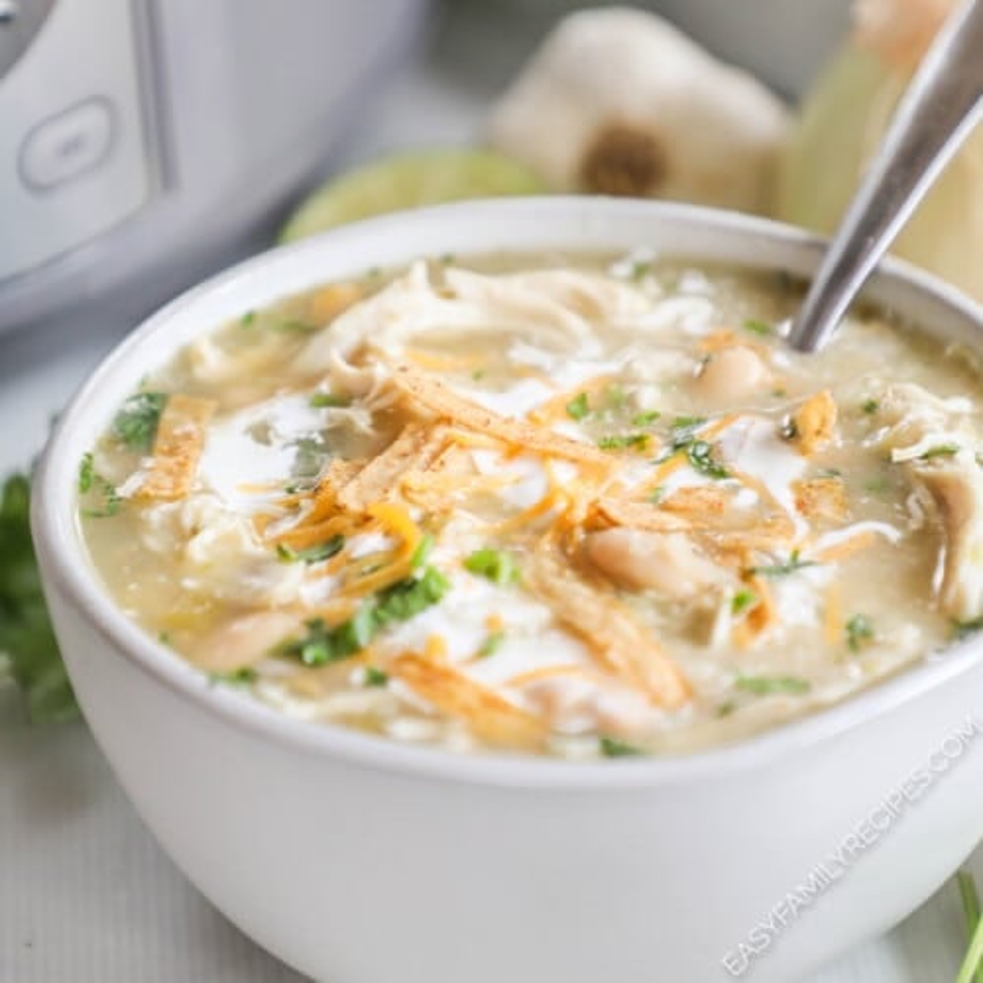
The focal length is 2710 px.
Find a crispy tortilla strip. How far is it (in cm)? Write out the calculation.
Pixel: (488, 419)
Opposite edges: (392, 380), (608, 466)
Size in the image = sqrt((608 - 392)^2 + (466 - 380)^2) = 232 px
Real size: about 3.2 cm
Distance = focal length * real size / size in the image = 2710 * 3.2 / 232 = 37.4 cm
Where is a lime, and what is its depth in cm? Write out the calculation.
Pixel: (409, 187)
Opposite edges: (284, 227), (531, 172)
Size in the image = sqrt((531 - 284)^2 + (227 - 172)^2) = 253 px
Real size: about 4.9 cm
Distance = focal length * real size / size in the image = 2710 * 4.9 / 253 = 52.5 cm
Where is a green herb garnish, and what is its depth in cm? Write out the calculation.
Pixel: (366, 620)
Opposite edges: (280, 653), (445, 578)
Size in the image = sqrt((445 - 280)^2 + (653 - 578)^2) = 181 px
Real size: about 2.3 cm
Distance = focal length * real size / size in the image = 2710 * 2.3 / 181 = 34.4 cm
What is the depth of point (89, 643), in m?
0.338
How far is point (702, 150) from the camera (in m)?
0.527
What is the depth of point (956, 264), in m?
0.458
